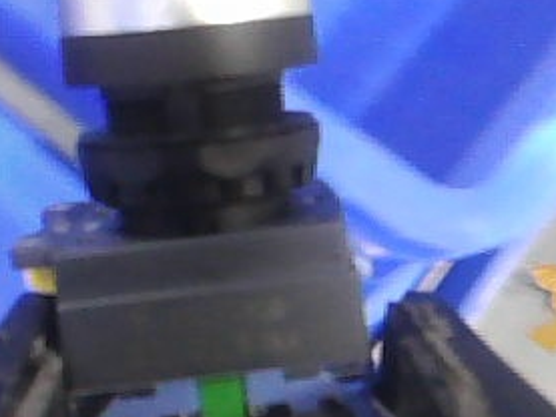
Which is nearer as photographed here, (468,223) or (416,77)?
(468,223)

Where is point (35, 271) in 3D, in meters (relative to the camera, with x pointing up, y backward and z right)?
(-0.006, -0.100, -0.025)

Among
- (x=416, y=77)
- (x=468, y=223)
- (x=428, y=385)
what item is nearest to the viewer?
(x=428, y=385)

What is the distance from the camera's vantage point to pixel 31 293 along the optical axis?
0.104 m

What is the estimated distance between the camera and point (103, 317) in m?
0.095

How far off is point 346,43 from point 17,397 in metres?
0.367

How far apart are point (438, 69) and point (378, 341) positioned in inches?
13.42

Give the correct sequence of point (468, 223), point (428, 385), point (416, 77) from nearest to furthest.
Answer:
point (428, 385), point (468, 223), point (416, 77)

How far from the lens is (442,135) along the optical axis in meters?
0.428

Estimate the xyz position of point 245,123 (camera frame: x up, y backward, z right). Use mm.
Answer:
(9, -98, -3)

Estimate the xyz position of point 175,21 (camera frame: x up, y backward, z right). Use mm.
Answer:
(18, -91, -10)

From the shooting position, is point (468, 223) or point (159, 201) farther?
point (468, 223)

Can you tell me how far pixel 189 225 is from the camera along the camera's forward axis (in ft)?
0.318

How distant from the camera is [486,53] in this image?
1.452 feet

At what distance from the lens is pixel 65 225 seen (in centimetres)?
10.3

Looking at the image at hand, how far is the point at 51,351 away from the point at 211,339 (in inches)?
0.62

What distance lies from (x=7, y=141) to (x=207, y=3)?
0.501 feet

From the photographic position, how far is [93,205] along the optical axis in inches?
4.25

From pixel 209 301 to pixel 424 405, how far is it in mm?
22

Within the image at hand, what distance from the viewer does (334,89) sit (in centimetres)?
42.8

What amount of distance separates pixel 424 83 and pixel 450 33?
0.029 m

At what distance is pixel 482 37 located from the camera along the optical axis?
445mm
